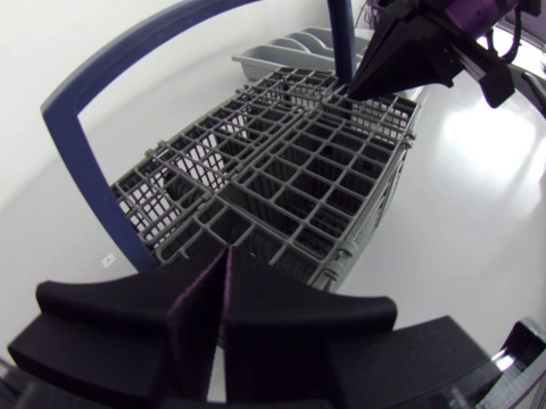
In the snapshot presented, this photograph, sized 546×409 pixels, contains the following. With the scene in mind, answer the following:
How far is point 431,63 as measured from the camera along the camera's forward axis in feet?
0.403

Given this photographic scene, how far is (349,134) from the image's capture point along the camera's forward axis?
16.0 centimetres

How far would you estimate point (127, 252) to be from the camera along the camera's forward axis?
10.0 cm

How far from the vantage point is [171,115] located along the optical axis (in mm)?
448

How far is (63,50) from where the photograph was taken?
33.3 cm

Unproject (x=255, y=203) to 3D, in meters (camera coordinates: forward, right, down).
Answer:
(0.141, -0.010, 0.000)

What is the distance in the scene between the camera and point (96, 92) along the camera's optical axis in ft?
0.205

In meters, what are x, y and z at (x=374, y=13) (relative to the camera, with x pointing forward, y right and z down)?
(1.020, 0.583, -0.999)

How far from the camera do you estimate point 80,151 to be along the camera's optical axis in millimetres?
67

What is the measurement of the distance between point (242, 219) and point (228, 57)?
0.652 m

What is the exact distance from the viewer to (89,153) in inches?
2.73

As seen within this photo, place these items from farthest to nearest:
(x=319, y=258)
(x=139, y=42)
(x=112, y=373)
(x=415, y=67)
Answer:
(x=415, y=67) → (x=319, y=258) → (x=139, y=42) → (x=112, y=373)

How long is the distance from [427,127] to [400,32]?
10.40 inches

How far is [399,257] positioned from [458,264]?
7.0 centimetres

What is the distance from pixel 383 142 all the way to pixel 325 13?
4.309 ft

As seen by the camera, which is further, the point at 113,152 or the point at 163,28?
the point at 113,152

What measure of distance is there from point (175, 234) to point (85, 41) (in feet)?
1.852

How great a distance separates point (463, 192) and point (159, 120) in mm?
513

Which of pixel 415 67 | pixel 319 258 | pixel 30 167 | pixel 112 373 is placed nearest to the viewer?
pixel 112 373

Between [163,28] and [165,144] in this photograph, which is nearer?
[163,28]

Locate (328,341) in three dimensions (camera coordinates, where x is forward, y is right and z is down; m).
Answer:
(0.041, 0.010, 0.025)

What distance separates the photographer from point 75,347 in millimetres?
30
